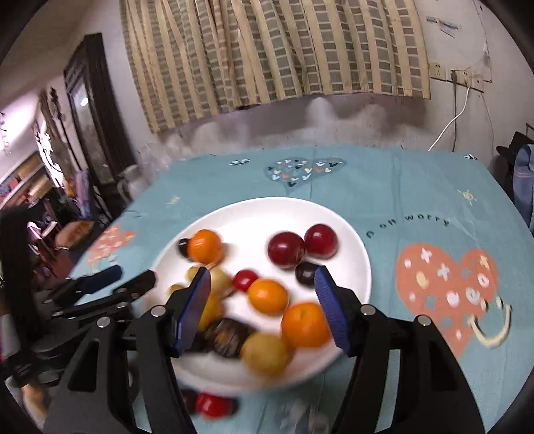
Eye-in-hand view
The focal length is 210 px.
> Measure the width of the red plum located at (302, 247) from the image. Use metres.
0.038 metres
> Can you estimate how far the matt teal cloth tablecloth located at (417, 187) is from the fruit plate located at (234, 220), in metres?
0.310 metres
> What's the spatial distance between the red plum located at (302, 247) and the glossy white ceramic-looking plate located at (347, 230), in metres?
0.058 metres
